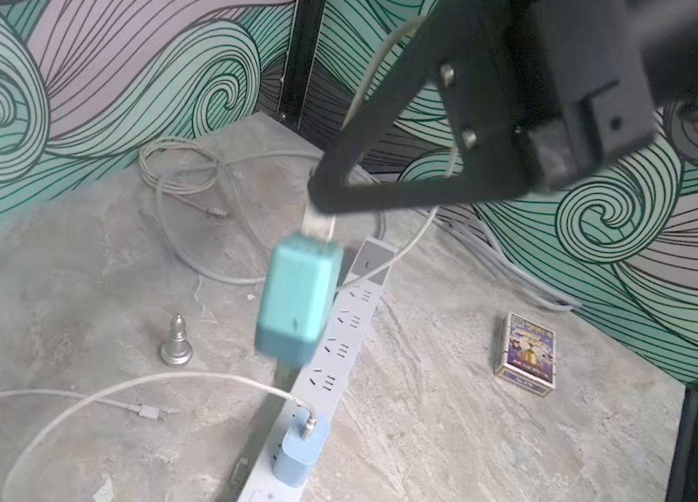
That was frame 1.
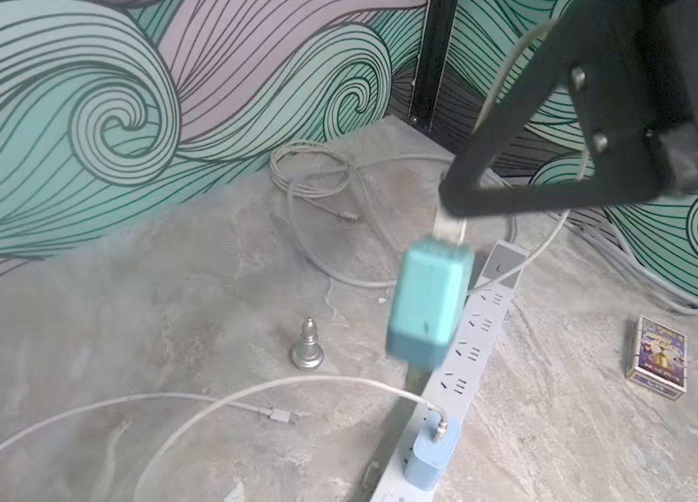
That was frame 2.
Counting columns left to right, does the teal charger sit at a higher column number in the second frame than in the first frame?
Yes
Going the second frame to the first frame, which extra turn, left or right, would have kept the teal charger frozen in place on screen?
Left
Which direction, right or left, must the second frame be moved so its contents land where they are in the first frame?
Left
